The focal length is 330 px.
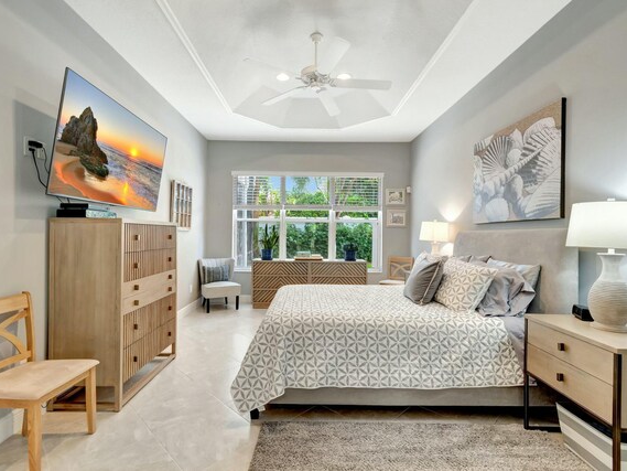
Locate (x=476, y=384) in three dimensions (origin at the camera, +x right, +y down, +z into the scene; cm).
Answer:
(104, 95, 213)

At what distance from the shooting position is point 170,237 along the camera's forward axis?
10.2ft

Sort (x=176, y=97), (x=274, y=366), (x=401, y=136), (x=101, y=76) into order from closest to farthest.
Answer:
(x=274, y=366), (x=101, y=76), (x=176, y=97), (x=401, y=136)

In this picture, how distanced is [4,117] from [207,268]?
3.49 meters

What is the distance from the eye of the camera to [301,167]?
571 cm

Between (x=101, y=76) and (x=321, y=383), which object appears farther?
(x=101, y=76)

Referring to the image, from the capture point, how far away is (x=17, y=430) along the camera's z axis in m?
1.96

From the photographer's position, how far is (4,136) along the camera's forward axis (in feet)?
6.22

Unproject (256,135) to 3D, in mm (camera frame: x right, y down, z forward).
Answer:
(-912, -1596, 5316)

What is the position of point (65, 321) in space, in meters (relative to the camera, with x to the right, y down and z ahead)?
(-1.67, 0.58, 2.24)

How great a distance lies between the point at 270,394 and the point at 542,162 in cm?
254

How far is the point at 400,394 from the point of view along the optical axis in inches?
86.4

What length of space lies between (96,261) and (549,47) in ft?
11.7

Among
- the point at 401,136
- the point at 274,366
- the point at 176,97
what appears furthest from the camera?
the point at 401,136

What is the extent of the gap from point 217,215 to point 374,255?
280 cm

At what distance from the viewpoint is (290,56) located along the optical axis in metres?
3.10

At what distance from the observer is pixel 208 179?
5.69 metres

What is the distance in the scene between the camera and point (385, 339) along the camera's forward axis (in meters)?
2.16

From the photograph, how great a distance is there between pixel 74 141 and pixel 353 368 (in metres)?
2.37

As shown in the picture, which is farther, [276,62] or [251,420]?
[276,62]

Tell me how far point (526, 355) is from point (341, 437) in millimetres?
1230

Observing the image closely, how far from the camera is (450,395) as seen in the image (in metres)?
2.19

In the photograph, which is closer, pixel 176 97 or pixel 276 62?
pixel 276 62
